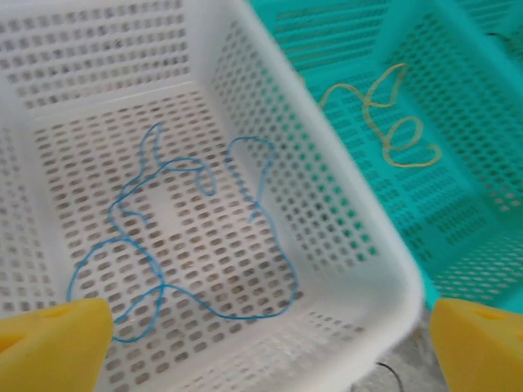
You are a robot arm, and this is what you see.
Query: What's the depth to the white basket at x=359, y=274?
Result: The depth is 25 centimeters.
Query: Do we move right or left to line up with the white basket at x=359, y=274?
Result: right
